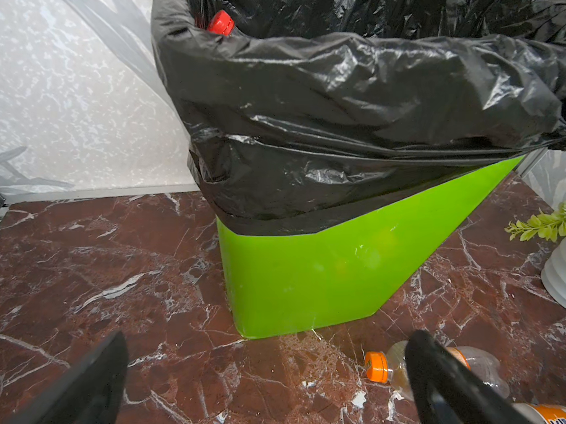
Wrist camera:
How much left-right adjustment before the fingers are lined up with the lime-green bin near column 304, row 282?
A: 41 millimeters right B: 41 millimeters left
A
If the end effector travels 80 millimeters straight along where it's pointed, does it stop short of the lime-green bin?
A: No B: Yes
B
